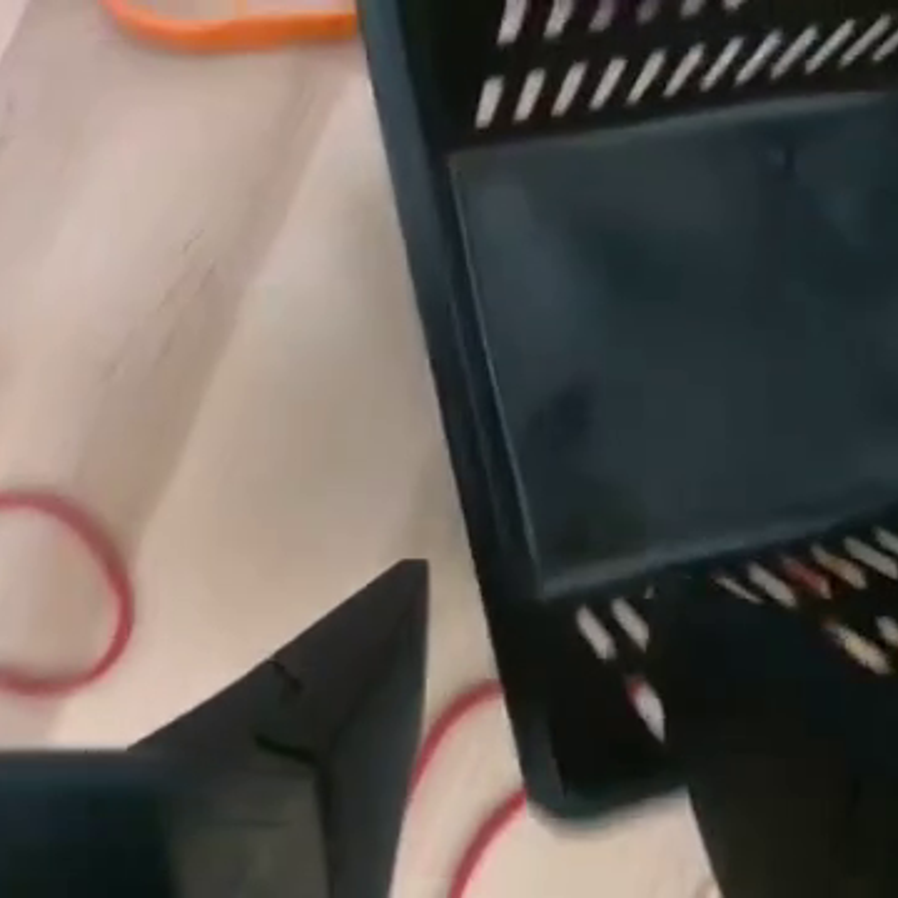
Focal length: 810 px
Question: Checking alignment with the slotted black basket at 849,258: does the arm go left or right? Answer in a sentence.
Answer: From the hand's current position, the slotted black basket at 849,258 is to the right.

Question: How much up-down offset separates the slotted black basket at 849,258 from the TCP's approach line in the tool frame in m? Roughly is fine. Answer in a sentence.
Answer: To bring the jaws onto the slotted black basket at 849,258 vertically in the wrist view, the gripper should travel 0.04 metres up.

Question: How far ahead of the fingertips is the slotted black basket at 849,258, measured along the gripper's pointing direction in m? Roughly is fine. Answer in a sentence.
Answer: To be level with the slotted black basket at 849,258, the gripper must still advance 0.07 metres.

